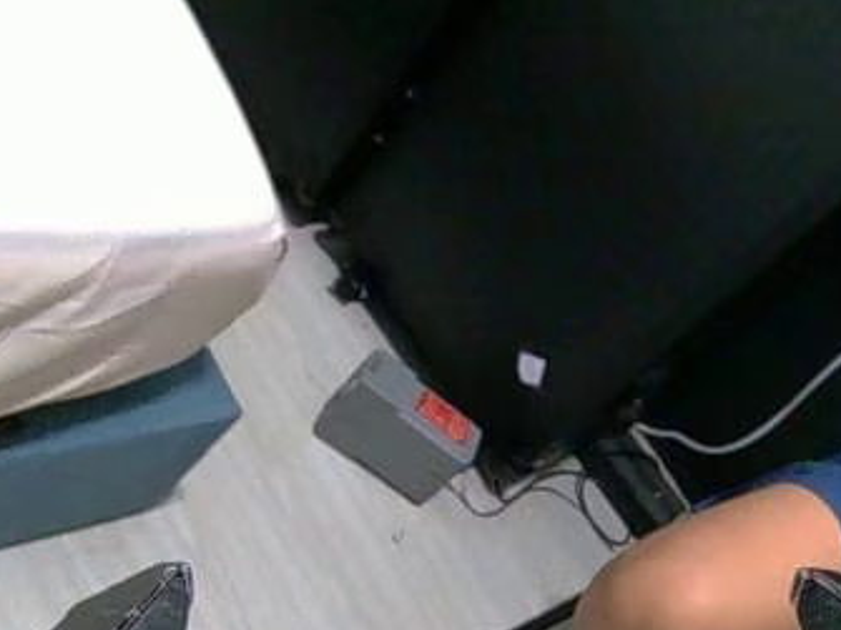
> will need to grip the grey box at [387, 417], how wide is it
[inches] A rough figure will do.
I'd say 7in.
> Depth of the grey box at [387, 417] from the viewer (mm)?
I'd estimate 1197mm.
